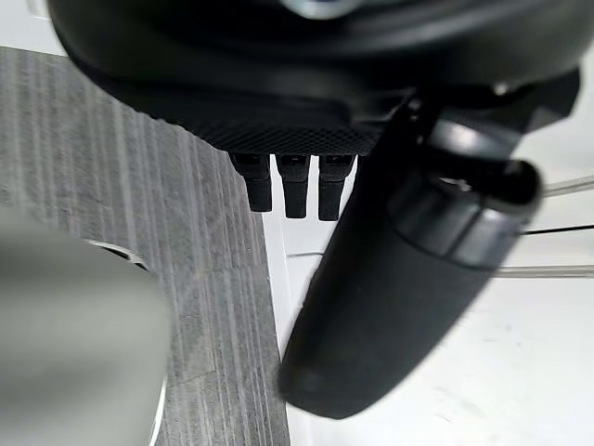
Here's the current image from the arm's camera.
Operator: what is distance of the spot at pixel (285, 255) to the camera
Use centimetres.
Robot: 61.8 centimetres.
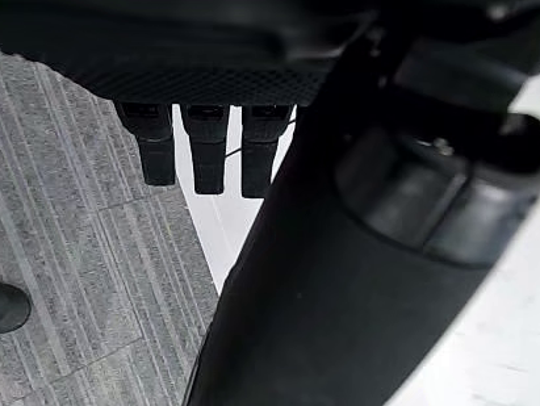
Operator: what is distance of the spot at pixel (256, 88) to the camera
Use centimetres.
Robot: 8.2 centimetres.
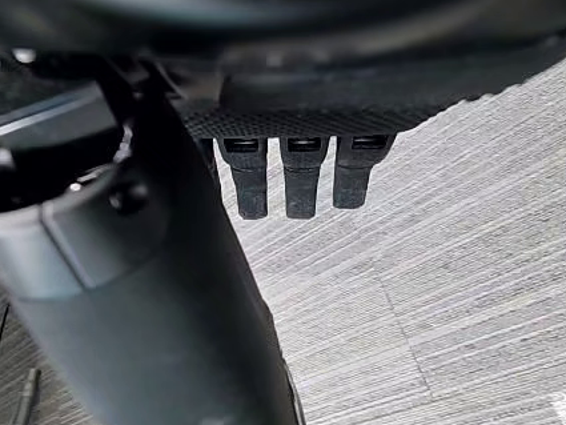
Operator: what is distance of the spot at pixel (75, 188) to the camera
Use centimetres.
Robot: 4.6 centimetres.
